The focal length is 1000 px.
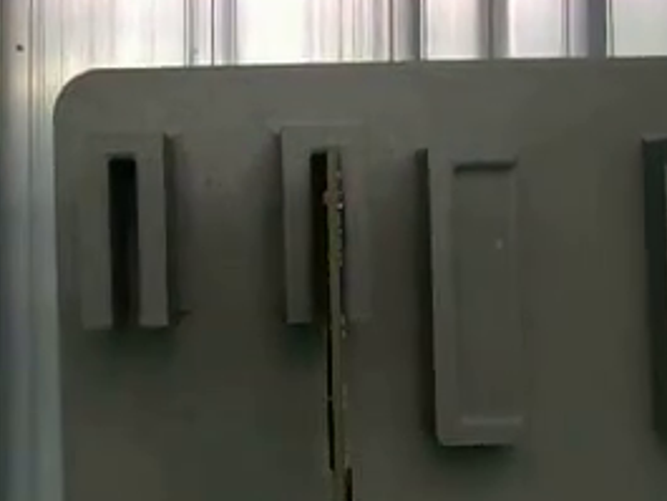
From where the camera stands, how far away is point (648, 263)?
206 millimetres

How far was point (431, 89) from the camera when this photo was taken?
201mm

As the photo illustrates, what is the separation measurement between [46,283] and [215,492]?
5.5 cm

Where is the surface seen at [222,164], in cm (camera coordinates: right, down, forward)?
(-2.2, -1.7, 19.8)

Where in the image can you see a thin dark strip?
(338, 346)

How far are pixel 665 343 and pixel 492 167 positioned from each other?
50 millimetres

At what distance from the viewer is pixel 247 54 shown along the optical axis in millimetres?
206

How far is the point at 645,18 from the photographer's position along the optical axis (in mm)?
212

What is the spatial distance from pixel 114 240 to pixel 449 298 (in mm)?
64

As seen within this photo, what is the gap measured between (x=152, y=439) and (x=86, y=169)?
0.187 feet

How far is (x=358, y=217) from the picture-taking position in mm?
189

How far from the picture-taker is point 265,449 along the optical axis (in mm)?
202

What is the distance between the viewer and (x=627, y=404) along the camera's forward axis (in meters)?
0.21

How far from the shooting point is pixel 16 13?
0.666ft

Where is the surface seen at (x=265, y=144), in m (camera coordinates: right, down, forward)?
(-0.014, -0.021, 0.199)
